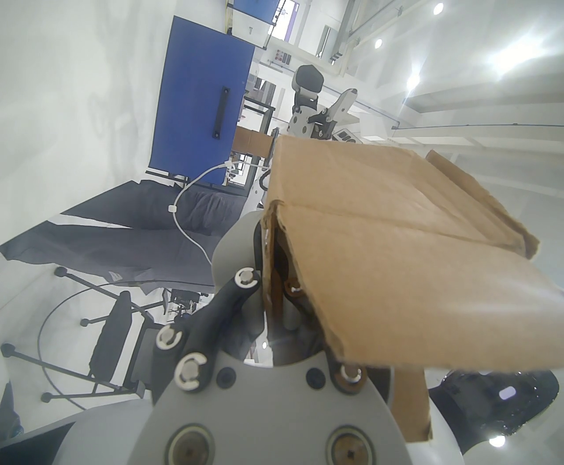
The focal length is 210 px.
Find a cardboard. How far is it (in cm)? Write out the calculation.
Location: (247, 141)
Opposite edges: (248, 153), (255, 131)
Span in pixels = sqrt((255 - 248)**2 + (153 - 131)**2) = 23 px
Real span ~ 8.1 cm
Distance from the camera = focal length * real span / span in pixels = 210 * 8.1 / 23 = 74.0 cm
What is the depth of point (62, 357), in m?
1.237
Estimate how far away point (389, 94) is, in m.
5.537
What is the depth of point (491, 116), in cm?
369.9
